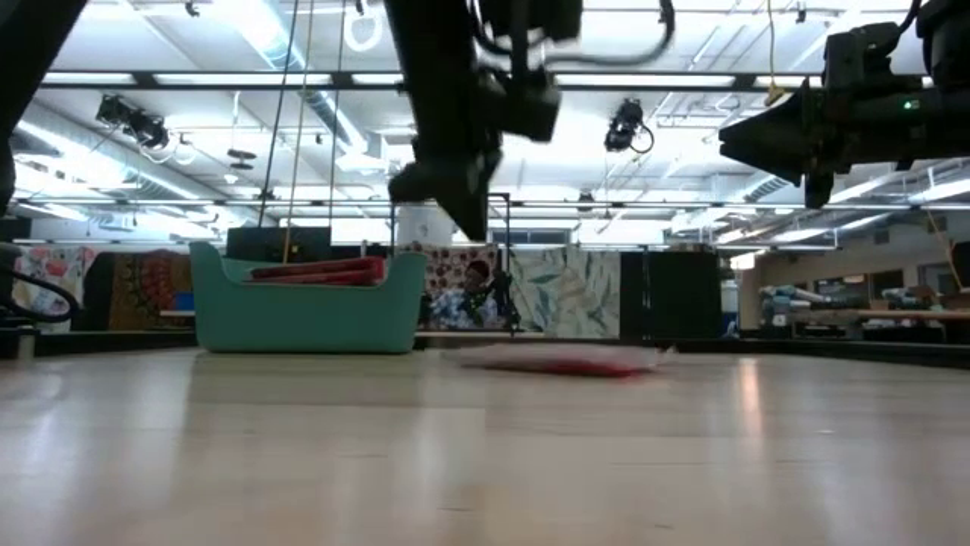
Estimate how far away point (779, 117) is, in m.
0.43
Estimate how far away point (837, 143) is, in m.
0.45
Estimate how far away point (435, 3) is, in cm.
32.3
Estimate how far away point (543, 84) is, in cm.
38.2
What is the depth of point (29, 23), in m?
0.37
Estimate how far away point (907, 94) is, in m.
0.39
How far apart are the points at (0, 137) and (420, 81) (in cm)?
33.6
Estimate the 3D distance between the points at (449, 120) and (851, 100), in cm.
28.6
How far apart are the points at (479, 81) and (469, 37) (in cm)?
3.0
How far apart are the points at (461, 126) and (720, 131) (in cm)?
25.8
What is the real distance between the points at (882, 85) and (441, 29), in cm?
35.9
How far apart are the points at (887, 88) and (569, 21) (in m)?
0.28
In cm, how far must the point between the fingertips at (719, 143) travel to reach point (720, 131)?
1.6
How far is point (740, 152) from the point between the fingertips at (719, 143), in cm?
2.2
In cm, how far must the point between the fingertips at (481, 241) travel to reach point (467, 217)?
3.2
